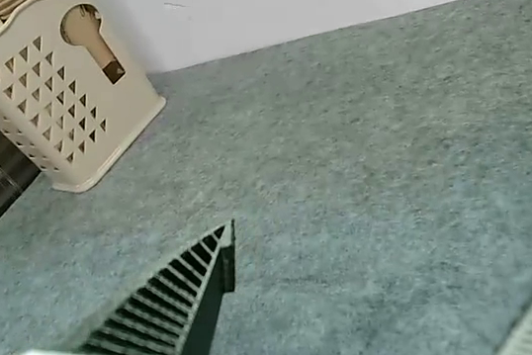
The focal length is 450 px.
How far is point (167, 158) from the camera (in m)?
0.397
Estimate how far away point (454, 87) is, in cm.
30.3
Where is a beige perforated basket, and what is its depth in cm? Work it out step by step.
Pixel: (48, 76)
Opposite edges: (8, 21), (107, 169)
Size in the image = sqrt((107 - 8)**2 + (169 - 21)**2) = 178 px
True size ~ 14.7 cm
Distance = focal length * true size / size in the image = 450 * 14.7 / 178 = 37.2 cm
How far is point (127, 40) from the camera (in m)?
0.544
